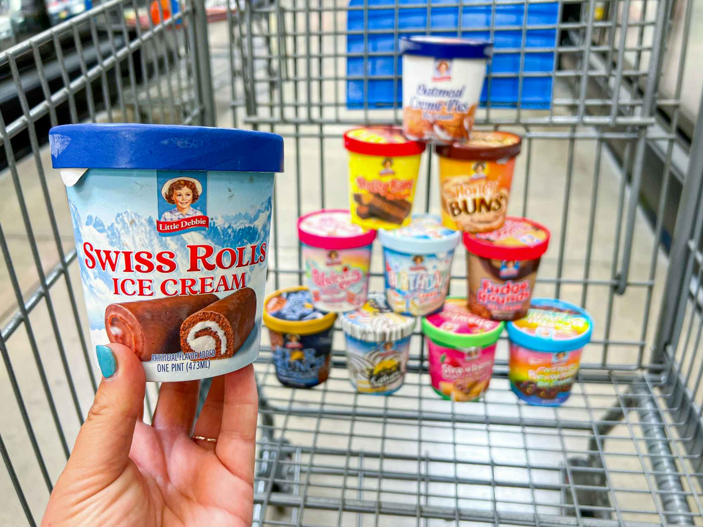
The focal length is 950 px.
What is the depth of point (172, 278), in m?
0.751
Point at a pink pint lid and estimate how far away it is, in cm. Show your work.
Position in the image: (332, 230)
Edge pixels: (298, 225), (375, 236)
Apparent span = √((375 − 298)² + (236 − 225)²) = 78 px
Actual span ≈ 9.4 cm
Distance = focal length × actual span / apparent span = 950 × 9.4 / 78 = 114.5 cm
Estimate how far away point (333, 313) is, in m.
1.171
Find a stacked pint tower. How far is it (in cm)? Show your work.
Position in the image: (429, 253)
Edge pixels: (429, 36), (435, 390)
Apparent span = √((435 − 429)² + (390 − 36)²) = 354 px
Actual span ≈ 42.4 cm
Distance = focal length × actual span / apparent span = 950 × 42.4 / 354 = 113.8 cm
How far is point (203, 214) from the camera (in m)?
0.746
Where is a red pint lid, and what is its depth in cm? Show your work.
Position in the image: (509, 241)
Edge pixels: (464, 245), (548, 236)
Apparent span = √((548 − 464)² + (245 − 236)²) = 84 px
Actual span ≈ 10.1 cm
Distance = focal length × actual span / apparent span = 950 × 10.1 / 84 = 114.2 cm
